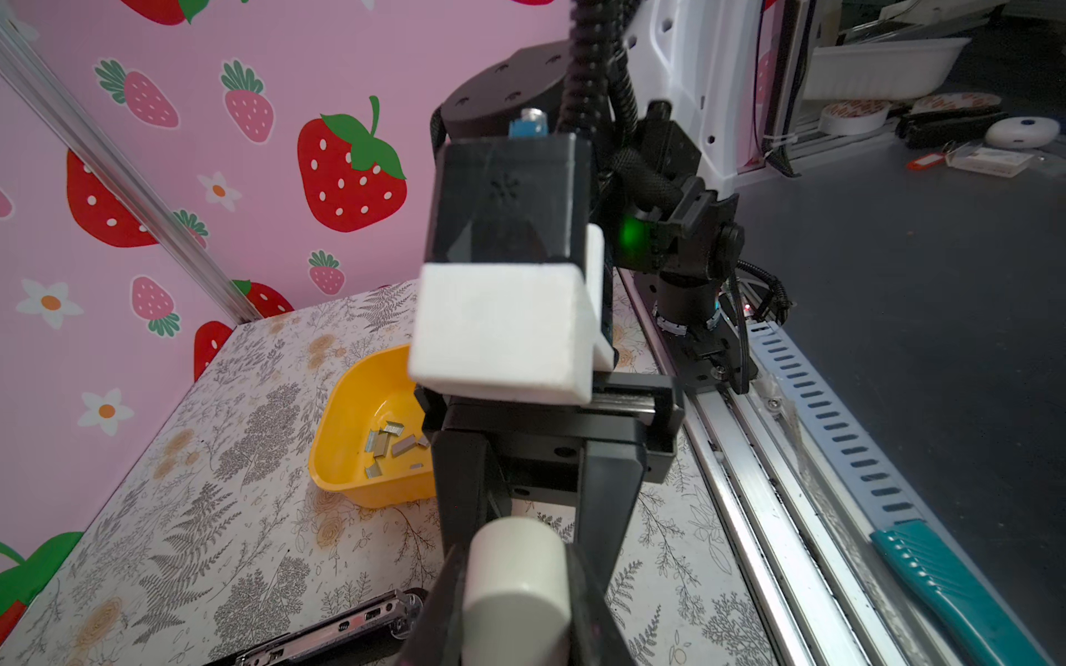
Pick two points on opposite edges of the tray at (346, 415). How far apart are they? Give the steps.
Actual size ≈ 15.9 cm
Edges: (352, 365), (378, 508)
Size in pixels = √((378 − 352)² + (508 − 365)²) = 145 px
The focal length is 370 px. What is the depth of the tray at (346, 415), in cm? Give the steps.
Distance = focal length × actual size / size in pixels = 370 × 15.9 / 145 = 40.6 cm
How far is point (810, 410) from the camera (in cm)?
33.3
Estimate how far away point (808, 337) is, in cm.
38.4
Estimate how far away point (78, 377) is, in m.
0.507
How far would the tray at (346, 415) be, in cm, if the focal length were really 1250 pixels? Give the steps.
Distance = focal length × actual size / size in pixels = 1250 × 15.9 / 145 = 137.1 cm
